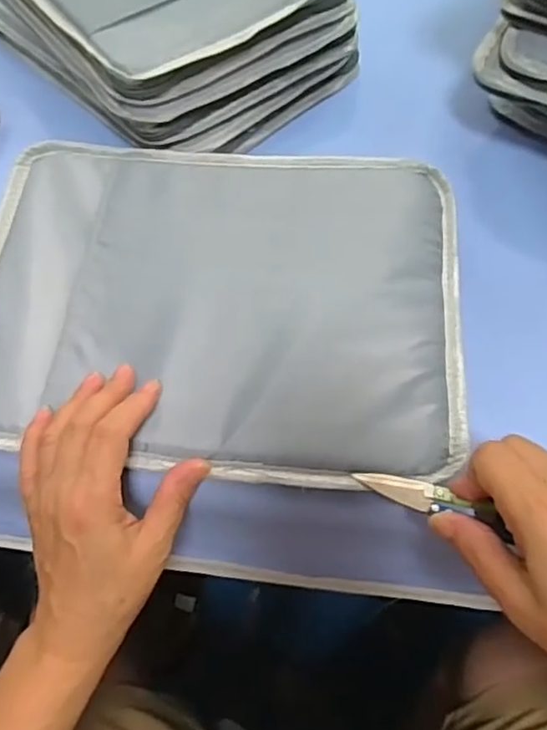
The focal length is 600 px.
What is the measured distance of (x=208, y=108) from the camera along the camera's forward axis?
1.501ft

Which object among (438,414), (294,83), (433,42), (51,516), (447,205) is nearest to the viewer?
(51,516)

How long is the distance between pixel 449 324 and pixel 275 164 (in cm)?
17.4

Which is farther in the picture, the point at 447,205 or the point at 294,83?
the point at 294,83

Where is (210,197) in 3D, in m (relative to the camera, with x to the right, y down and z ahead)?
(-0.045, -0.120, 0.421)

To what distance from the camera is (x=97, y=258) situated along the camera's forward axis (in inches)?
15.42

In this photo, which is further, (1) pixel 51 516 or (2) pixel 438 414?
(2) pixel 438 414

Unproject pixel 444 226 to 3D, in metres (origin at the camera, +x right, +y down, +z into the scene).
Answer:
(0.114, -0.094, 0.403)

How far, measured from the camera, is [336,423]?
36.6 centimetres

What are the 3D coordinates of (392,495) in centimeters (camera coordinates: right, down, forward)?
(6.3, 6.9, 33.4)

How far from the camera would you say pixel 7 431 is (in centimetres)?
35.0

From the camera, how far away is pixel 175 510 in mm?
338

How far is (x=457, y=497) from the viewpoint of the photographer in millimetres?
326

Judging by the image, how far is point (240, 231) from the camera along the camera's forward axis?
414 mm

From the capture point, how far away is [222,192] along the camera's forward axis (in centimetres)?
42.3

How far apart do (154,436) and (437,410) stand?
0.166 metres

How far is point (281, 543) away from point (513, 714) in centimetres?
26.8

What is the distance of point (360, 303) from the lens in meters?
0.395

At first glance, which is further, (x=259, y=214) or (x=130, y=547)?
(x=259, y=214)

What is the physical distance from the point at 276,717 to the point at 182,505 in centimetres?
60.4

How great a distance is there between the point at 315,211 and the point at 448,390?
15.3 cm

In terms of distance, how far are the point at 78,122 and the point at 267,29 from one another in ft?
0.586

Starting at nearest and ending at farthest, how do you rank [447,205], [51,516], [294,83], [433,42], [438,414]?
[51,516] < [438,414] < [447,205] < [294,83] < [433,42]
